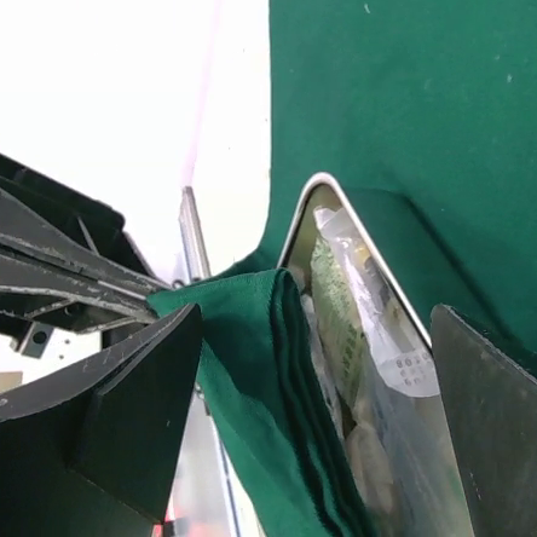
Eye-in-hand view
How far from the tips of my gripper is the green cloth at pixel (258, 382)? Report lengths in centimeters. 2.8 cm
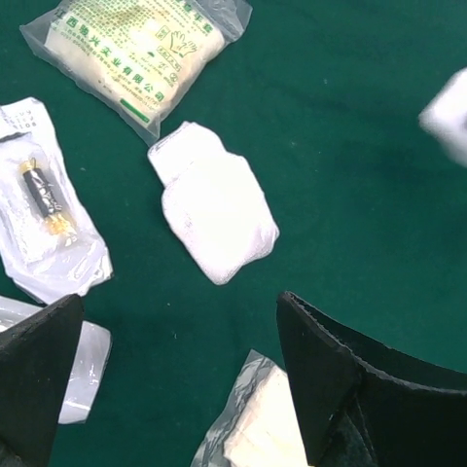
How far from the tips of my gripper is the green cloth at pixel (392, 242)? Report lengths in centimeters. 21.0 cm
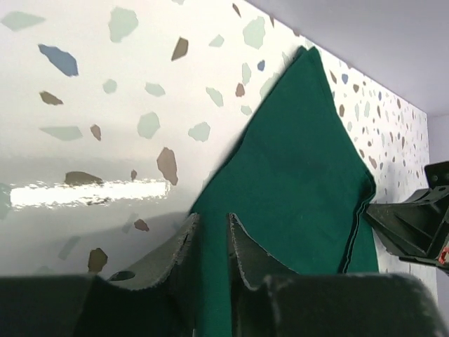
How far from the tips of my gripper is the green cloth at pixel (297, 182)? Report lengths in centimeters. 10.5 cm
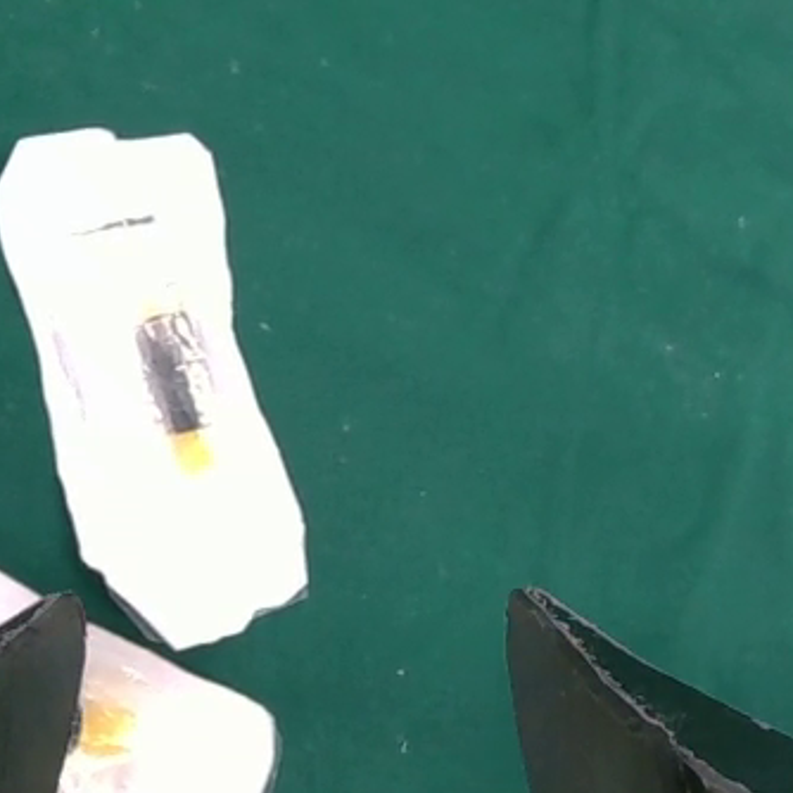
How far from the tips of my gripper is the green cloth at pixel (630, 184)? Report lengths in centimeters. 20.9 cm
